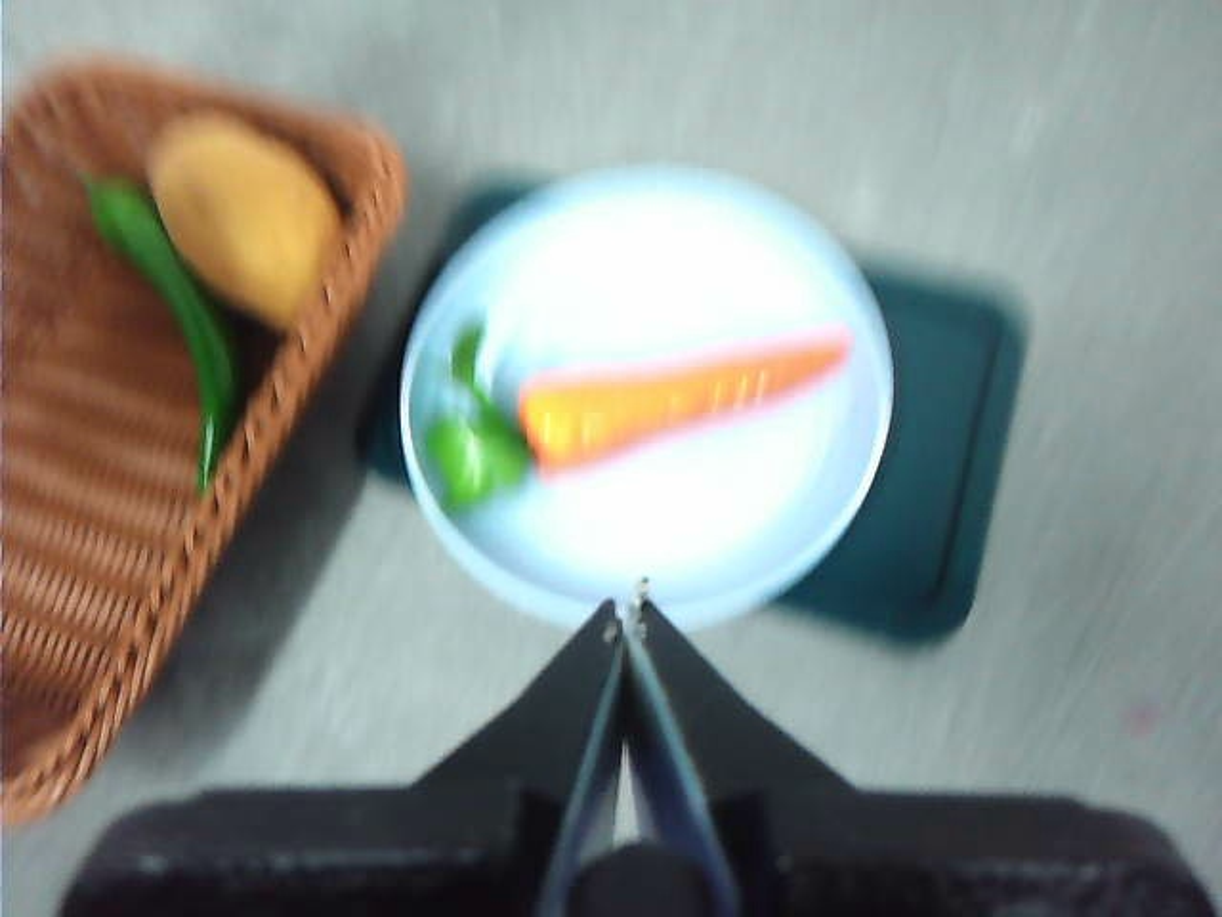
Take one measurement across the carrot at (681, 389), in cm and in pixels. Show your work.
Actual span ≈ 13.8 cm
Endpoints: (524, 429), (848, 348)
Span in the image = sqrt((848 - 524)^2 + (429 - 348)^2) = 334 px
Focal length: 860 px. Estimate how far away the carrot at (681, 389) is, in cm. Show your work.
Depth = focal length * actual span / span in the image = 860 * 13.8 / 334 = 35.5 cm
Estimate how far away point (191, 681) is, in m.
0.353
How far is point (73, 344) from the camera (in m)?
0.404
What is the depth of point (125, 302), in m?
0.411
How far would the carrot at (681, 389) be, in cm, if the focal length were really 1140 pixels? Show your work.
Depth = focal length * actual span / span in the image = 1140 * 13.8 / 334 = 47.1 cm
